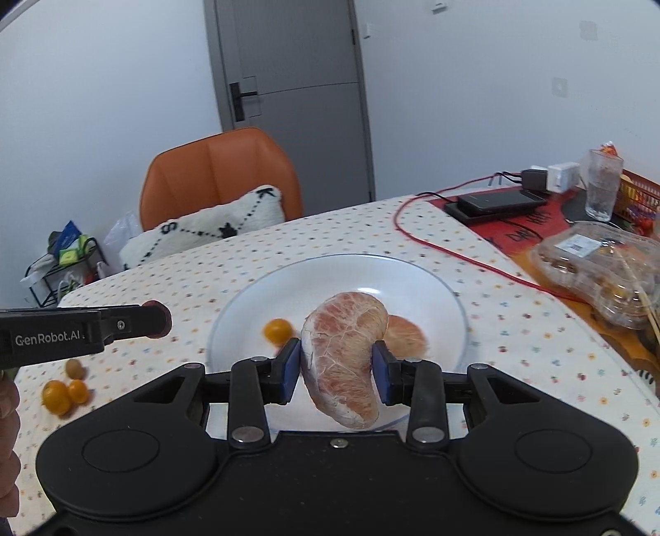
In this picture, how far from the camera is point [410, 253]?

Its depth is about 15.5 in.

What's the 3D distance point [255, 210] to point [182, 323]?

Just about 21.4 in.

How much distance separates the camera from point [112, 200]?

Estimated at 58.9 in.

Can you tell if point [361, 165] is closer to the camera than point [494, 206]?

No

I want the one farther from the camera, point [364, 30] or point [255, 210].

Looks like point [364, 30].

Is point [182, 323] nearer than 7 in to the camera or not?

No

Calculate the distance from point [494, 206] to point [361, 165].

Straight line: 63.5 in.

